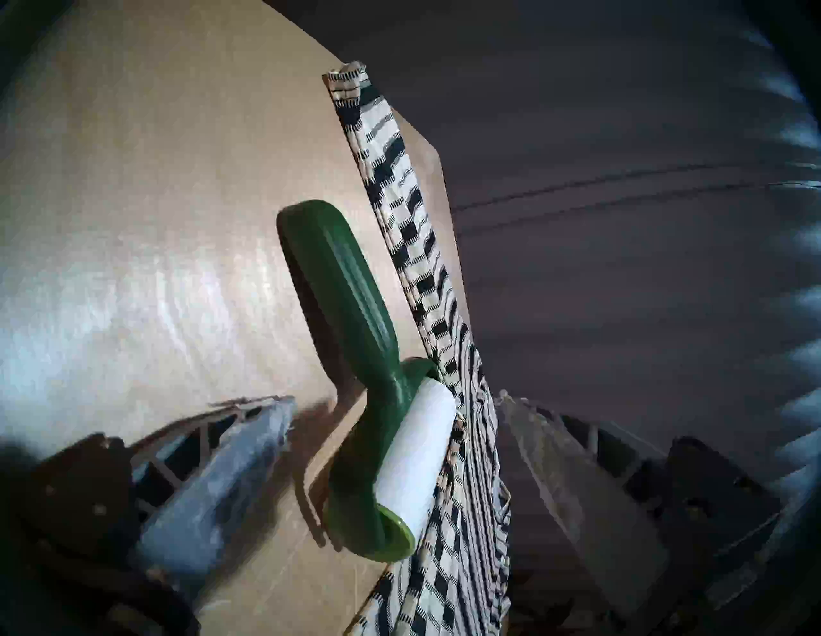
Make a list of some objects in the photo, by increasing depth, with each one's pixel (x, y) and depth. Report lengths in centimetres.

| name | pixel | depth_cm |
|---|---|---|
| green lint roller | [383, 477] | 13.0 |
| black white striped cloth | [455, 581] | 27.8 |

